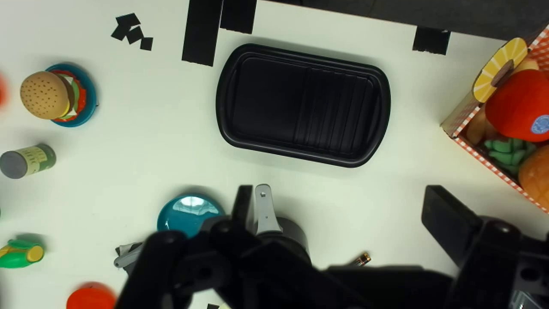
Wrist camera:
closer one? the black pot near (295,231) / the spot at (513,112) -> the spot at (513,112)
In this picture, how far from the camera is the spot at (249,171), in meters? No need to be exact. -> 0.52 m
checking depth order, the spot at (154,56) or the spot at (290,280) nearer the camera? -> the spot at (290,280)
